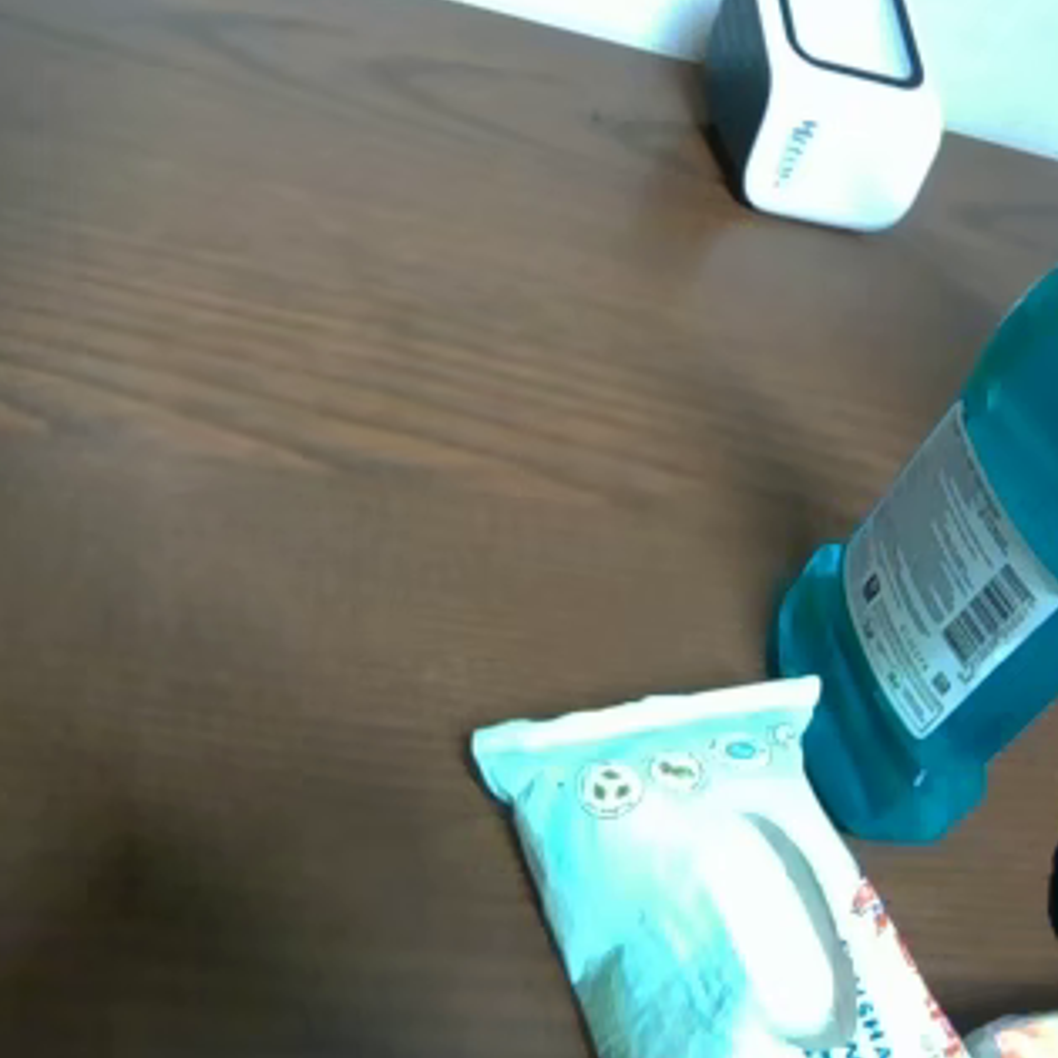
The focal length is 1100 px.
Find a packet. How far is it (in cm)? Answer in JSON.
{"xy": [730, 945], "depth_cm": 20.5}
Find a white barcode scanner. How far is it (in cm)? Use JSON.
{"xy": [827, 109], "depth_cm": 45.8}
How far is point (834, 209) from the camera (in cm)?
49.2
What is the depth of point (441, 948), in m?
0.22
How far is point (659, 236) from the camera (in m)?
0.45
